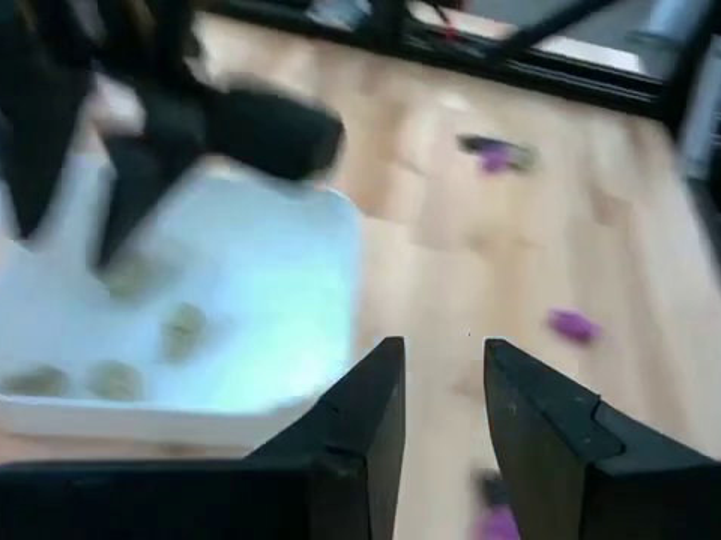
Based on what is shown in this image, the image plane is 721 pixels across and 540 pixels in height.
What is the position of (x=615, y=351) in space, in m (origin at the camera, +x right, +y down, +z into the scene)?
(0.185, 0.059, 0.337)

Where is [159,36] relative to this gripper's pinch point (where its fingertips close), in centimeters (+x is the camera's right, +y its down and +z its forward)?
(-9.3, -10.6, 7.7)

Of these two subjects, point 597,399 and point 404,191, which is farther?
point 404,191

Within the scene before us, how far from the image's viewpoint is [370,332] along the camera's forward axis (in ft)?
1.082

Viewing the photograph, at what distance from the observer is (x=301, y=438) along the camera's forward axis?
63 mm

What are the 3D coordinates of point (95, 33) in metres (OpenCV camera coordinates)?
(-0.096, -0.086, 0.184)

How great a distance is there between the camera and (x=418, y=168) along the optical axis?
0.451m

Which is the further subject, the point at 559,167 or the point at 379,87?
the point at 379,87

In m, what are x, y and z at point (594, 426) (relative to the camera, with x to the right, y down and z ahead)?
(0.032, 0.021, 0.064)

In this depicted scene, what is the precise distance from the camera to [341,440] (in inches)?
2.45

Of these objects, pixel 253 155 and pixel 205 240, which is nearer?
pixel 253 155

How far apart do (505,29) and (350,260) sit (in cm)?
53.5

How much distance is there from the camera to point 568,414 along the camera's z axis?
68mm

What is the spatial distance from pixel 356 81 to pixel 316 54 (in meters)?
0.068

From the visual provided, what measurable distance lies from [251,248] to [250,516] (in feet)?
1.004

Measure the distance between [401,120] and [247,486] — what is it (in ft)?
1.626

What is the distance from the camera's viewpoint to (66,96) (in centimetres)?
20.6

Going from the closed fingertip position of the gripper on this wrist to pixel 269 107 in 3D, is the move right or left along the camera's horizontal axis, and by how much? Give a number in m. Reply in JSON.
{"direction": "left", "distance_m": 0.051}

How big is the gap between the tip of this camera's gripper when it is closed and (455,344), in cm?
22.9

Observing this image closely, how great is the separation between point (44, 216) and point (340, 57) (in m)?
0.428

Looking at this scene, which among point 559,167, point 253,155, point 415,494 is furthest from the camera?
point 559,167

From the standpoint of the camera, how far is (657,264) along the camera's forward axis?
40.0cm

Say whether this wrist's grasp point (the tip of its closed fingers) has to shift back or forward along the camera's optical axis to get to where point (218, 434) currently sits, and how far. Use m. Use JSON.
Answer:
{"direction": "forward", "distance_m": 0.143}

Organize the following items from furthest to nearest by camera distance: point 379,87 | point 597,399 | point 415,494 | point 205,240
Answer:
1. point 379,87
2. point 205,240
3. point 415,494
4. point 597,399

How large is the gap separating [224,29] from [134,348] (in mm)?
426

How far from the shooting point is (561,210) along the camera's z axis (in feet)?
1.420

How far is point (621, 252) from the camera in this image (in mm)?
405
